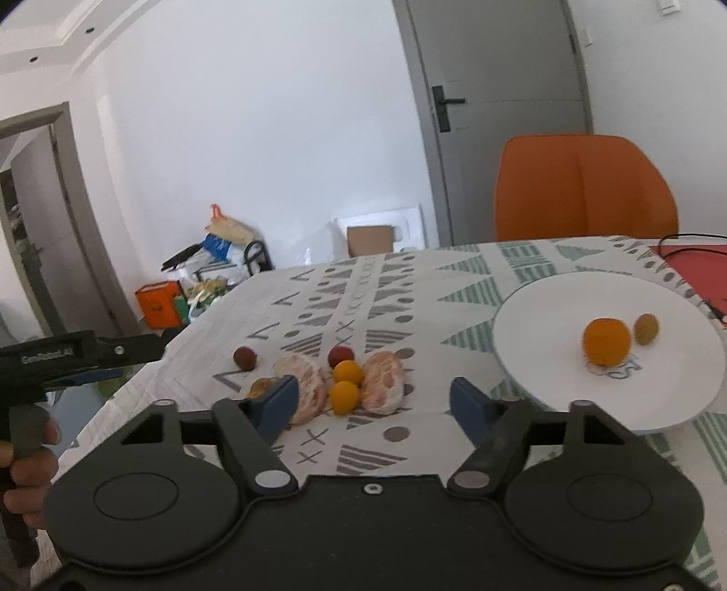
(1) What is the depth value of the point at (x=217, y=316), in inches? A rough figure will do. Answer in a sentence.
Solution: In camera coordinates, the point at (x=217, y=316) has a depth of 19 in.
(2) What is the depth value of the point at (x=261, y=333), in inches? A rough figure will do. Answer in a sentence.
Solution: In camera coordinates, the point at (x=261, y=333) has a depth of 16 in.
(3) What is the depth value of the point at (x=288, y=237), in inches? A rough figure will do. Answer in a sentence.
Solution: In camera coordinates, the point at (x=288, y=237) has a depth of 75 in.
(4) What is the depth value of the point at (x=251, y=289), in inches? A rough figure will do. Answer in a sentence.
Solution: In camera coordinates, the point at (x=251, y=289) has a depth of 22 in.
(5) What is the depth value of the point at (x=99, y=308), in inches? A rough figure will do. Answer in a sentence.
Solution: In camera coordinates, the point at (x=99, y=308) has a depth of 88 in.
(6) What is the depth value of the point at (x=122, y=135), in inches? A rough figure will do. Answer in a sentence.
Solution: In camera coordinates, the point at (x=122, y=135) has a depth of 68 in.
